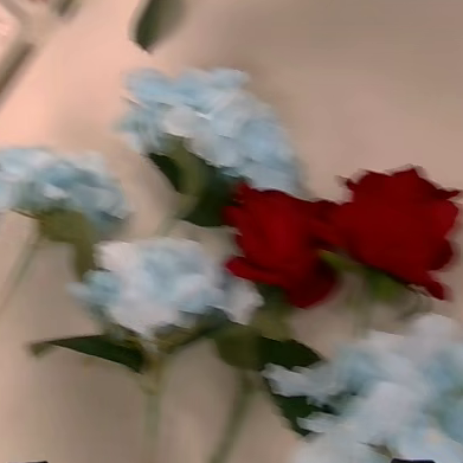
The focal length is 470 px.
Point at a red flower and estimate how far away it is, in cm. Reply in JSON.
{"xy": [280, 239], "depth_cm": 30.5}
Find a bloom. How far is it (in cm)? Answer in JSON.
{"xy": [148, 287], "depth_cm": 30.8}
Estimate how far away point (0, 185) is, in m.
0.420
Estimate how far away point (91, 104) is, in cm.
59.0
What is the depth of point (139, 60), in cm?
57.4
